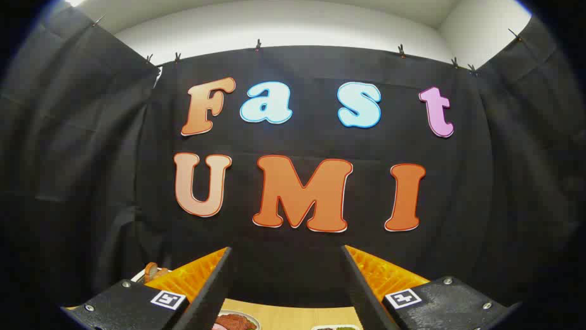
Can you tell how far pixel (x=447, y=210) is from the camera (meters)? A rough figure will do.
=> About 0.65m
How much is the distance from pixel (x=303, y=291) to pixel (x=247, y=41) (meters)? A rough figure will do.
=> About 1.42m
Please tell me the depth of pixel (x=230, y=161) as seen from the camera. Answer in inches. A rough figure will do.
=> About 32in
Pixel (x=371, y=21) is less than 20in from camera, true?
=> No
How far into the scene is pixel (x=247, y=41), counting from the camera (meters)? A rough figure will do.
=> About 0.94m
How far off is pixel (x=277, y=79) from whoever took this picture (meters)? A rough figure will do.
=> About 0.83m
